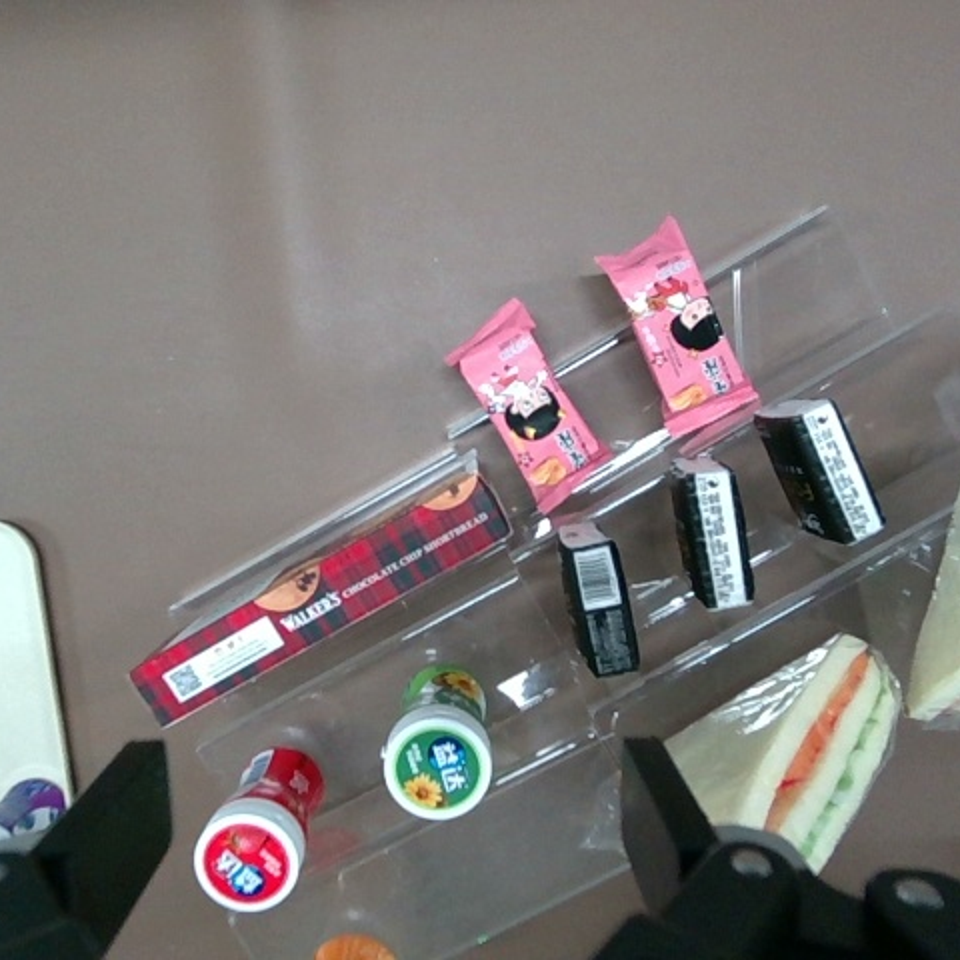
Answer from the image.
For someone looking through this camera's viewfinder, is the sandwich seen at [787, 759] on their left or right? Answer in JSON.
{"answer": "right"}
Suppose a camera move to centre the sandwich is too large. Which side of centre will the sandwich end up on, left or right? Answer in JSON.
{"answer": "left"}
